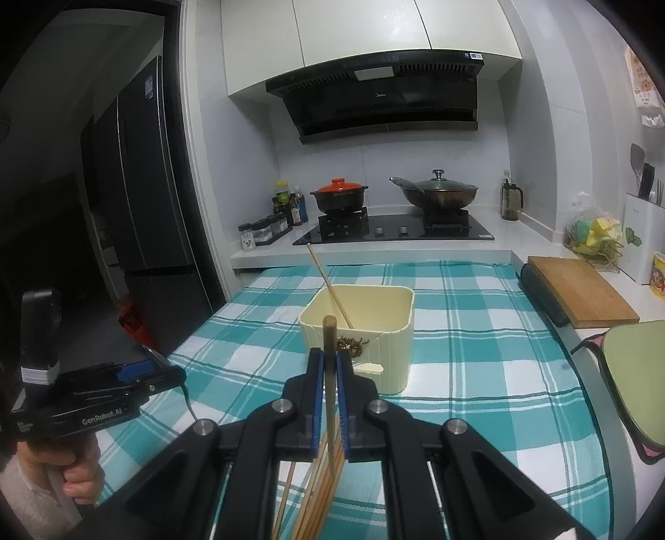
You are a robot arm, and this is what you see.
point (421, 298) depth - 58.5 centimeters.
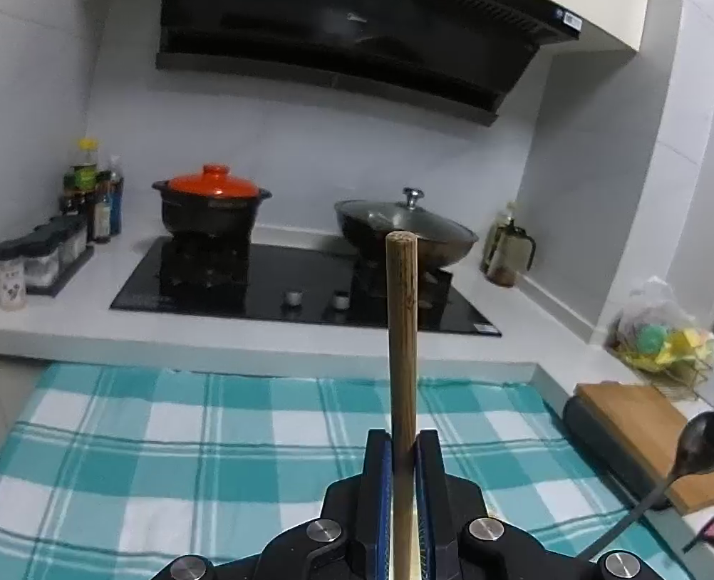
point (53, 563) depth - 28.6 centimeters.
